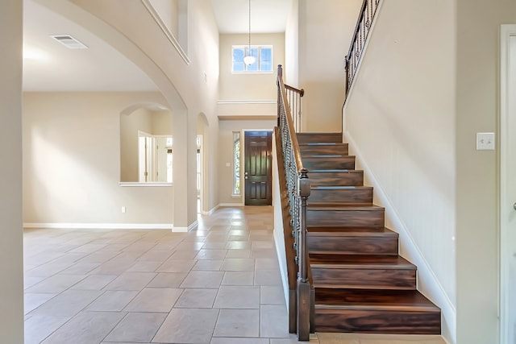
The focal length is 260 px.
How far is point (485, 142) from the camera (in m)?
1.732
